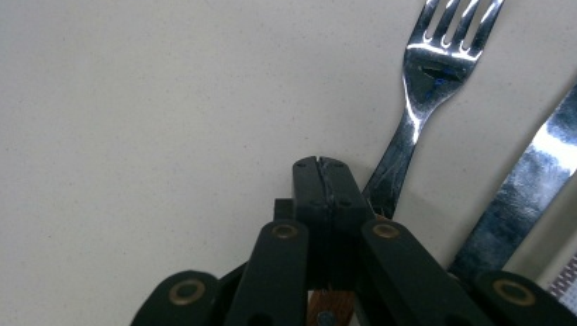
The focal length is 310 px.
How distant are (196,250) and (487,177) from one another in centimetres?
11.0

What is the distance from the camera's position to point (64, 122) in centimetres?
14.0

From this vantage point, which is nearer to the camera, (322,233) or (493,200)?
(322,233)

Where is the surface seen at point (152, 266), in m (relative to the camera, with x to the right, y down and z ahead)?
(-0.056, 0.042, 0.125)

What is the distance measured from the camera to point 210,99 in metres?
0.126

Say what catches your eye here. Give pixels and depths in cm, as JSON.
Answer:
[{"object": "steel fork", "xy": [422, 73], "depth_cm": 10.8}, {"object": "table knife", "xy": [536, 186], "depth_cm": 9.5}]

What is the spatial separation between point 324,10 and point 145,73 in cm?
8.0

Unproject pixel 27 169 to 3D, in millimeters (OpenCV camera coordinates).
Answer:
(-121, 3, 142)

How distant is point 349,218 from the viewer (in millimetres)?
76

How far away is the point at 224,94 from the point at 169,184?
43mm

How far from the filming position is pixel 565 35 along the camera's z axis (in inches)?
3.92

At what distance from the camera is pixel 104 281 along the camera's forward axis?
0.129 metres

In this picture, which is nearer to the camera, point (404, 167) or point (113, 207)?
point (404, 167)

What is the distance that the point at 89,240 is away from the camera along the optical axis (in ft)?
0.433

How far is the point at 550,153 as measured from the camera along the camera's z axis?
95 mm

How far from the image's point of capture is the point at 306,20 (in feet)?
0.395

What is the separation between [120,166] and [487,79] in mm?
147

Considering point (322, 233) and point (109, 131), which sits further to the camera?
point (109, 131)
